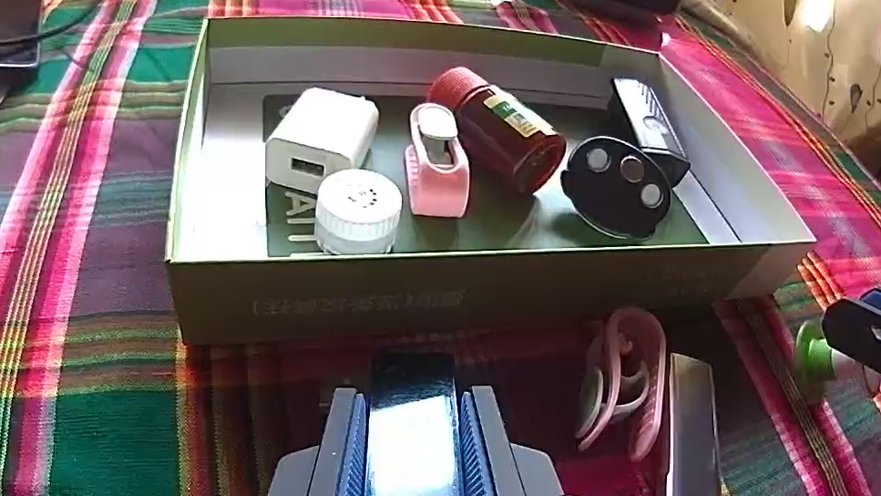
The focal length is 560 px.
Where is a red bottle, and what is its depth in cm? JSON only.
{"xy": [507, 139], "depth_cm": 20.4}
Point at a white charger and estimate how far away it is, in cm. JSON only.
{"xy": [325, 135], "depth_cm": 19.5}
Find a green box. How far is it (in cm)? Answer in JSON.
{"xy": [523, 263], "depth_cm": 15.3}
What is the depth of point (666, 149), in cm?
23.1
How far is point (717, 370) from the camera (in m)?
0.18
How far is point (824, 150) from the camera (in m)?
0.34
